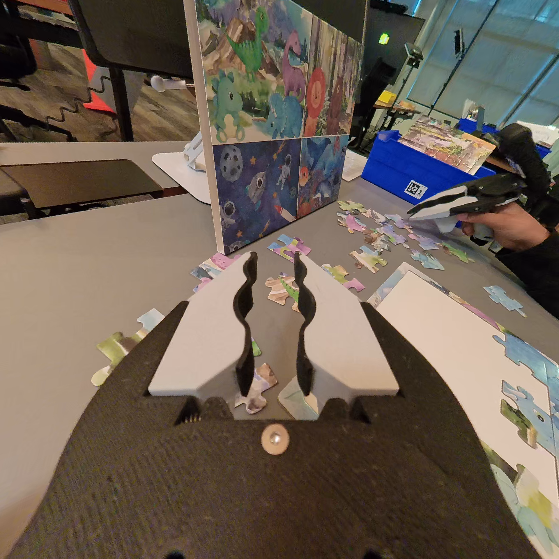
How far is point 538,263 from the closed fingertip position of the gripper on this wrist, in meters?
0.501

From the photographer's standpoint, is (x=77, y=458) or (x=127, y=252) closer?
(x=77, y=458)

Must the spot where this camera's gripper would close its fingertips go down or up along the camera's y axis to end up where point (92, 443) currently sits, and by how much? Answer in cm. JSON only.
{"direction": "down", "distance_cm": 5.1}

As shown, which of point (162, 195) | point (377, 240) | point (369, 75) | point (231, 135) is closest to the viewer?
point (231, 135)

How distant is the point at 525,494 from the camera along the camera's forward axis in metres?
0.175

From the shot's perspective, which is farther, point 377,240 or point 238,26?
point 377,240

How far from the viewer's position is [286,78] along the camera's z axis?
0.245m

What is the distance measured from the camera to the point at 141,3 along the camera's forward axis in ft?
0.522

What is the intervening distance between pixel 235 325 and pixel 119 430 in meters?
0.041

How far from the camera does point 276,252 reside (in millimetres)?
298

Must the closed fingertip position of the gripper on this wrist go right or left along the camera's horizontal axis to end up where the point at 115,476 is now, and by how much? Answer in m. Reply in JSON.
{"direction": "left", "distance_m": 0.031}

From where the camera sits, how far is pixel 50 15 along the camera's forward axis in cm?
142.5

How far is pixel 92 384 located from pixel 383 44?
21.223 ft

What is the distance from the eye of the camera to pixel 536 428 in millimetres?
218

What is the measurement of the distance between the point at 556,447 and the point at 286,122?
0.413 metres

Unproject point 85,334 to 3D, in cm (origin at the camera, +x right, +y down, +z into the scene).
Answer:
(-14.2, 4.0, 17.1)

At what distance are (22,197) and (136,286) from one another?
5.84 inches

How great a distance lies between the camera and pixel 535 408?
23.4cm

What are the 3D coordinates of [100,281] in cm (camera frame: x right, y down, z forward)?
(-15.6, 0.2, 20.4)

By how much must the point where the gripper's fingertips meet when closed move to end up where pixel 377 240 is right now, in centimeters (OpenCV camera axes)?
(16.6, -5.2, 24.3)

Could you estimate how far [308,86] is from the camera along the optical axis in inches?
10.98

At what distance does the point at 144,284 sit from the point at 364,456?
22.0cm

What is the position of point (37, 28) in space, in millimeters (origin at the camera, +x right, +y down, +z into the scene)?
(-1022, -1063, 992)

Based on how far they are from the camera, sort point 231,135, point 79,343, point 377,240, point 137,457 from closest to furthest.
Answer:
point 137,457 < point 79,343 < point 231,135 < point 377,240

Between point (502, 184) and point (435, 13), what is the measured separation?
22.256 ft

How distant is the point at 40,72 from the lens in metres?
2.465

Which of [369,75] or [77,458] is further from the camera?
[369,75]
